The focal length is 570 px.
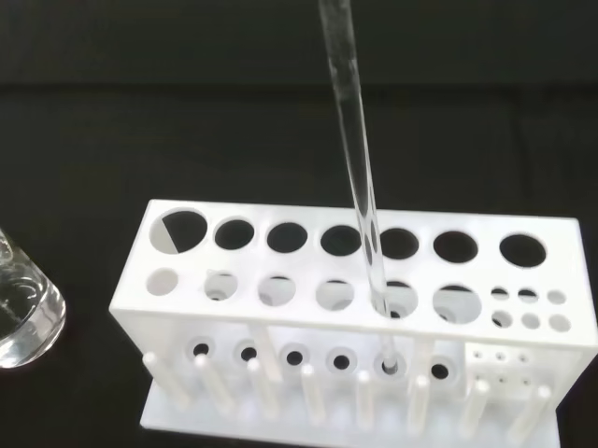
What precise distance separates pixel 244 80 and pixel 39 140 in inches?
7.18

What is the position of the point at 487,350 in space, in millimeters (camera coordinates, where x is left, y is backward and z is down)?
(-104, -322, 71)

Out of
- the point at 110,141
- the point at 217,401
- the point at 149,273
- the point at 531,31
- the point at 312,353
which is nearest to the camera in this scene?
the point at 149,273

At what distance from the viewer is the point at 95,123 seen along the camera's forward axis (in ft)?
1.632

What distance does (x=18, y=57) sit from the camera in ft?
1.859

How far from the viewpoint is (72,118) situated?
50.4 cm

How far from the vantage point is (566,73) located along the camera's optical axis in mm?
482

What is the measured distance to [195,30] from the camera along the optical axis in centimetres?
56.8

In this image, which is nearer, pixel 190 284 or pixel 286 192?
pixel 190 284

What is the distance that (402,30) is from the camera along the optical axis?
539mm

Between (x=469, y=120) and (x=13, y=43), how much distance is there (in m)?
0.454

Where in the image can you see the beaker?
(23, 312)

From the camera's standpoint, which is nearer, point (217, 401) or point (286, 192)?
point (217, 401)

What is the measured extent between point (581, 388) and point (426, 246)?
0.430 ft

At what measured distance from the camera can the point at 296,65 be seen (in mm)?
521

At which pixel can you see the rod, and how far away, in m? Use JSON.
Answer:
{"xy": [356, 167], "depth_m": 0.193}

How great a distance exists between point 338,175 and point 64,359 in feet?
0.751

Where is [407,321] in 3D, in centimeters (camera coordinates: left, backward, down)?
(-4.8, -26.0, 4.4)

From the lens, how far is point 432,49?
517 mm
